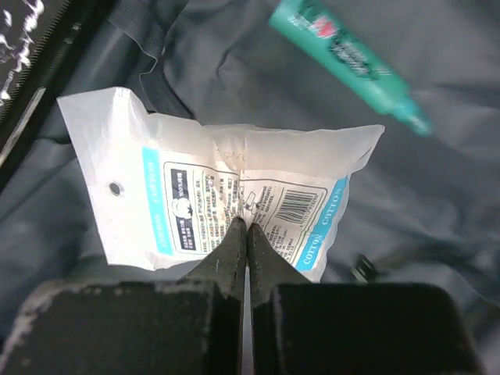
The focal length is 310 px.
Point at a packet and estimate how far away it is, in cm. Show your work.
Position in the image: (169, 180)
Endpoints: (83, 171), (344, 209)
Size in the image = sqrt((344 - 83)^2 + (209 - 171)^2) = 264 px
Actual size ≈ 13.3 cm
Distance = focal length * actual size / size in the image = 310 * 13.3 / 264 = 15.6 cm
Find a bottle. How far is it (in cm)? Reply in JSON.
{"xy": [305, 21], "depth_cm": 24.6}
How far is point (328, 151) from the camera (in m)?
0.133
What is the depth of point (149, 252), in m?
0.170
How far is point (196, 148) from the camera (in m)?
0.137
